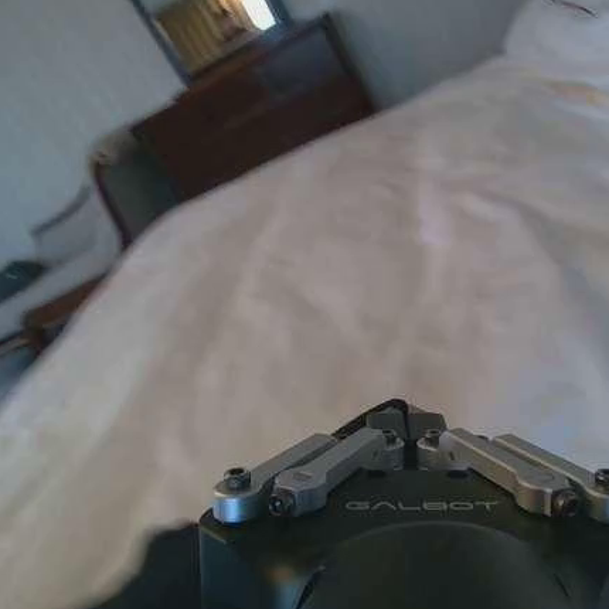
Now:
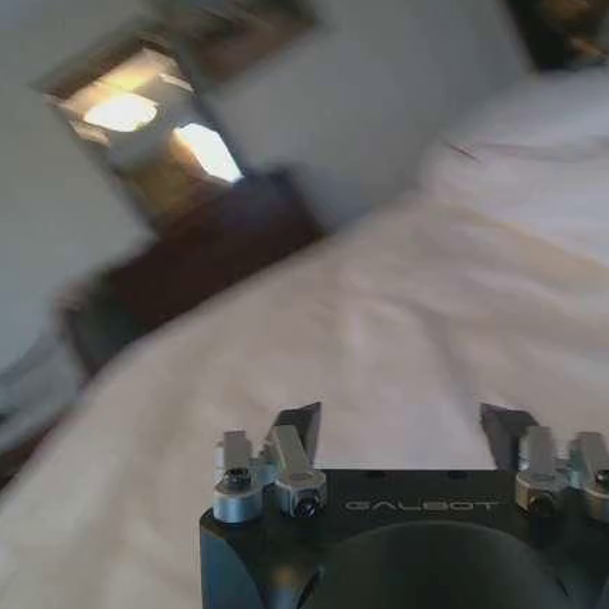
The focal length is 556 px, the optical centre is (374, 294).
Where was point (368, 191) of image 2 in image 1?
[427, 55]
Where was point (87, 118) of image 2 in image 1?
out of view
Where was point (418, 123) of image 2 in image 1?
out of view
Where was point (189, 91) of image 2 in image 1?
out of view
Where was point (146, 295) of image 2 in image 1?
[183, 155]
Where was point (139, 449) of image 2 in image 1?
[174, 343]
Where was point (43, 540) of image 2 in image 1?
[69, 436]
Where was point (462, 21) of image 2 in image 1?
out of view
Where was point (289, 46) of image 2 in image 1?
out of view
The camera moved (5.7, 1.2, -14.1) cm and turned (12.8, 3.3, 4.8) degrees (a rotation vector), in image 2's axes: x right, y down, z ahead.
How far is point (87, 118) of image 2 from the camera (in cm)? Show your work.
Match in image 1: out of view, so can't triangulate
Estimated depth ≈ 297.6 cm
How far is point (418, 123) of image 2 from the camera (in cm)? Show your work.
Match in image 1: out of view, so can't triangulate
Estimated depth ≈ 315.7 cm
